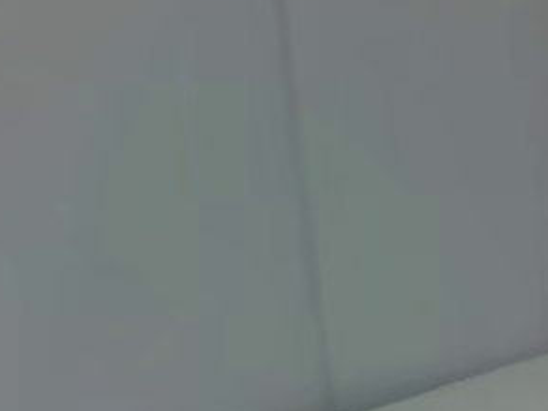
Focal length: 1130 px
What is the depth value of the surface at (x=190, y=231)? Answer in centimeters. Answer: Looks like 102.5 cm.
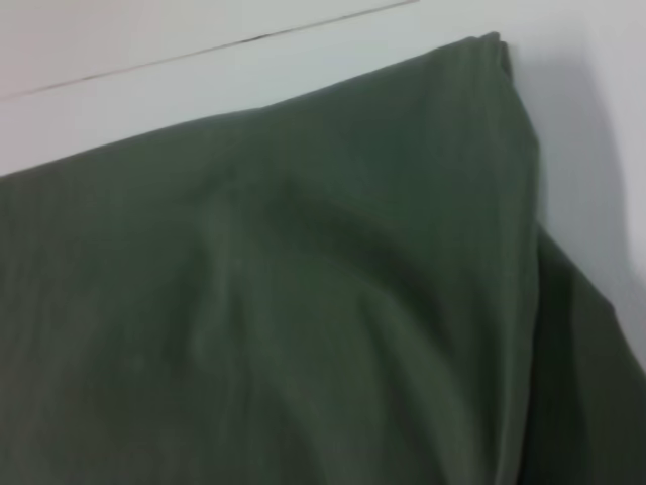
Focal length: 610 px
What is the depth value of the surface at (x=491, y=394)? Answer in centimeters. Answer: Looks like 20.9 cm.
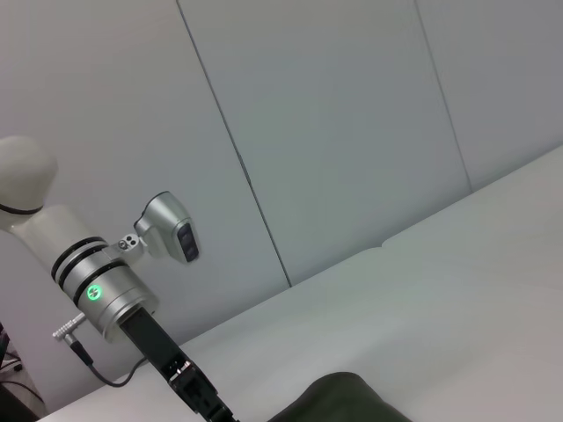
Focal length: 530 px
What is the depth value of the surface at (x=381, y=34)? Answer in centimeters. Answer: Looks like 89.8 cm.
